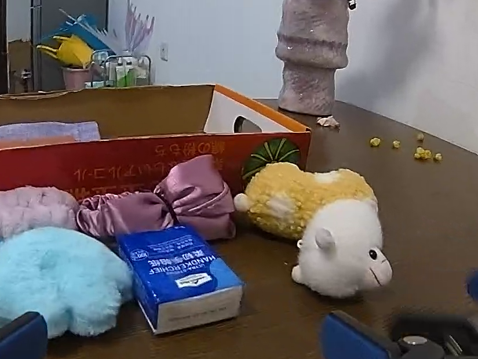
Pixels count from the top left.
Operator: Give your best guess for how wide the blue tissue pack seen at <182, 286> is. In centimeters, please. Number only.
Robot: 5.4
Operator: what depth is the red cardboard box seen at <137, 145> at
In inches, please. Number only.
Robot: 12.8
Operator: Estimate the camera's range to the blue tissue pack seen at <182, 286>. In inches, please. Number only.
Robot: 9.0
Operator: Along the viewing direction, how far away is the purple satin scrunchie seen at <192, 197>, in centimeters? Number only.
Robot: 30.5
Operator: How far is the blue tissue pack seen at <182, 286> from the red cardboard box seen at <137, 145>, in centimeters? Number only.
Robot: 13.5
